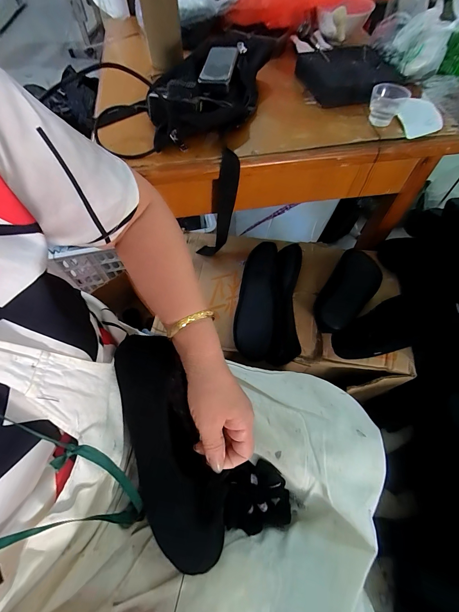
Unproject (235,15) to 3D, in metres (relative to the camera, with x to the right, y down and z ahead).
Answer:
(0.013, -0.624, 0.589)

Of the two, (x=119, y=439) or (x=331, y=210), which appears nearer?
(x=119, y=439)

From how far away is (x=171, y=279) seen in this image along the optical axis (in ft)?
1.025

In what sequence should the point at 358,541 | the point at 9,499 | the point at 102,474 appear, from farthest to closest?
the point at 358,541 > the point at 102,474 > the point at 9,499

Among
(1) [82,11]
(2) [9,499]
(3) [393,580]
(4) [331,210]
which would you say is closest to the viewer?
(2) [9,499]

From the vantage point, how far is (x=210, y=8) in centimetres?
59.3

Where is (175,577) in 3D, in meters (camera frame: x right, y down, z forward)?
(-0.056, 0.285, 0.295)

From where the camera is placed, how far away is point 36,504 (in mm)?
222

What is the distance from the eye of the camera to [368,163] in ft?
1.523

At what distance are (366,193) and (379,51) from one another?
266 millimetres

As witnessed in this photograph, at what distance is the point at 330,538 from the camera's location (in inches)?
13.93

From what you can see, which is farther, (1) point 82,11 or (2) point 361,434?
(1) point 82,11

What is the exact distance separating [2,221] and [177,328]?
0.560 feet

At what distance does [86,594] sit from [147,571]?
0.208ft

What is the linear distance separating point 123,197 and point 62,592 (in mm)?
395

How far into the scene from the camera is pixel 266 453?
0.348m

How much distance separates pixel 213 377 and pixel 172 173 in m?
0.318

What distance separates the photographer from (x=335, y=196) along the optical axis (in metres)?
0.537

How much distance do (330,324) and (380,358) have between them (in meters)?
0.144

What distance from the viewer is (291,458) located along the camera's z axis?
13.39 inches

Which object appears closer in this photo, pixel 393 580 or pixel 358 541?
pixel 358 541

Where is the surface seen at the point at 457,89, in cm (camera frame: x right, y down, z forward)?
(68.3, -64.9, 82.6)

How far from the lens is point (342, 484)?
1.120 feet
